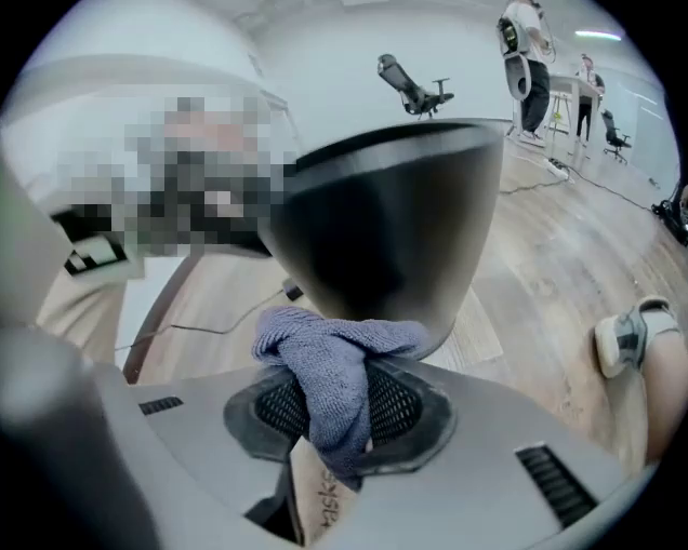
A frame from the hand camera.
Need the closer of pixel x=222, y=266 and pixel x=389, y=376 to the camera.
Pixel x=389, y=376
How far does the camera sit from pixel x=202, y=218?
10.3 centimeters
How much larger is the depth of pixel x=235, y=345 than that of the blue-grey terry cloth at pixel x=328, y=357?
26.4 centimeters
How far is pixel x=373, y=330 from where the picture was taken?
8.7 centimeters
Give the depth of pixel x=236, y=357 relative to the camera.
31.3 centimeters
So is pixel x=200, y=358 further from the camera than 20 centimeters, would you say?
Yes
